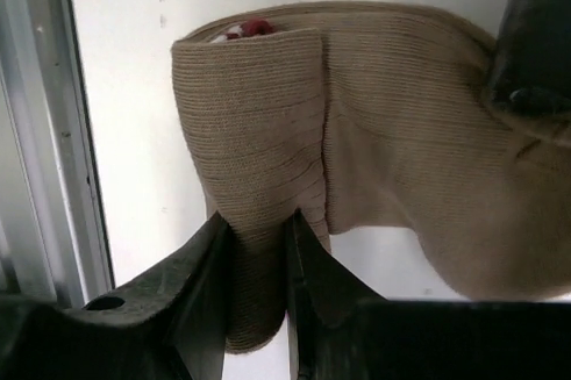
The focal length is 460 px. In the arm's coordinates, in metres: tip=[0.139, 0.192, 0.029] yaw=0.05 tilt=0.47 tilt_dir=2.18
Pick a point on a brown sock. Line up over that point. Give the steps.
Brown sock: at (350, 117)
Where the gripper would land: (259, 219)
Gap right in the image ≈ 0.026 m
Gap up in the image ≈ 0.034 m
Image right, in the arm's axes = (cos(yaw), sin(yaw)) = (cos(0.05), sin(0.05)) = (0.999, 0.050)
Image up, in the arm's axes = (-sin(yaw), cos(yaw)) = (-0.050, 0.999)
Move = gap right × image right + gap up × image up = 0.026 × (0.999, 0.050) + 0.034 × (-0.050, 0.999) = (0.024, 0.035) m
New position = tip + move = (0.139, 0.192) + (0.024, 0.035) = (0.163, 0.227) m
Distance to move = √(0.024² + 0.035²) = 0.042 m
Lined up to begin with (within 0.02 m)? 0.042 ≥ 0.02, so no
